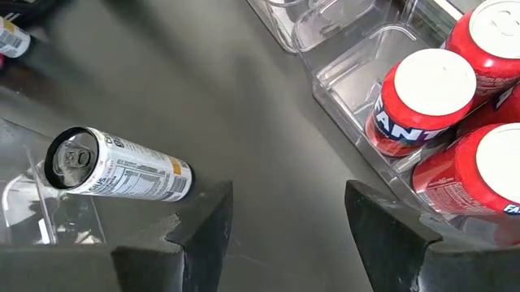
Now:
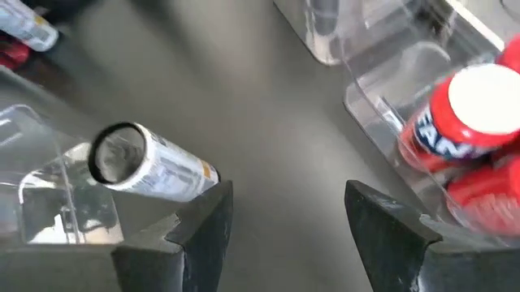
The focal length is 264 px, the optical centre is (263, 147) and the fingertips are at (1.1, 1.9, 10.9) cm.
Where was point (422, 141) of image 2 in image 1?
[380, 128]
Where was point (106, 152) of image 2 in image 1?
[62, 158]
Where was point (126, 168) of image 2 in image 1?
[83, 173]
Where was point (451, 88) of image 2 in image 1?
[396, 77]
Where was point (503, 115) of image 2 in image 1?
[447, 96]
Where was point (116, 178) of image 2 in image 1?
[75, 182]
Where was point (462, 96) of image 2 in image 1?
[408, 82]
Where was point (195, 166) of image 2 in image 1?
[161, 165]
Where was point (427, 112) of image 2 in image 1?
[380, 99]
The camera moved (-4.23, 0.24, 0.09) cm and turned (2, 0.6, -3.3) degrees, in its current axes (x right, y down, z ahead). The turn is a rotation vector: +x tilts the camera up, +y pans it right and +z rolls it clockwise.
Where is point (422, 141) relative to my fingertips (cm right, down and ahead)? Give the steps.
Same point in image 1: (380, 128)
Lens distortion: small
Corrected for the turn = (380, 128) rotated by (-2, -0.6, 3.3) degrees = (377, 144)
Shift in x = 377 − 422 = -45 px
Pixels from centre = 377 − 263 = 114 px
Depth = (focal length × move right − pixels from centre × move ahead) ÷ shift = (264 × (-4.23) − 114 × 0.09) ÷ (-45) = (-1116.72 − 10.26) ÷ (-45) = -1126.98 ÷ (-45) = 25.0 cm
Right of the camera = (x − centre x) × depth ÷ focal length = (422 − 263) × 25.0 ÷ 264 = 15.1 cm
Down from the camera = (y − centre y) × depth ÷ focal length = (141 − 147) × 25.0 ÷ 264 = -0.6 cm
Offset = (right, down, depth) − fingertips = (15.1, -0.6, 25.0) − (1.1, 1.9, 10.9) = (14.0, -2.5, 14.1) cm
Between the fingers? no
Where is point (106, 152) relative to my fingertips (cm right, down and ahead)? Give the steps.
Same point in image 1: (62, 158)
Lens distortion: small
Corrected for the turn = (62, 158) rotated by (-2, -0.6, 3.3) degrees = (57, 156)
Shift in x = 57 − 106 = -49 px
Pixels from centre = 57 − 263 = -206 px
Depth = (focal length × move right − pixels from centre × move ahead) ÷ shift = (264 × (-4.23) − (-206) × 0.09) ÷ (-49) = (-1116.72 − (-18.54)) ÷ (-49) = -1098.18 ÷ (-49) = 22.4 cm
Right of the camera ≈ -13.5 cm
Down from the camera ≈ 0.4 cm
Offset = (right, down, depth) − fingertips = (-13.5, 0.4, 22.4) − (1.1, 1.9, 10.9) = (-14.6, -1.5, 11.5) cm
Between the fingers? no
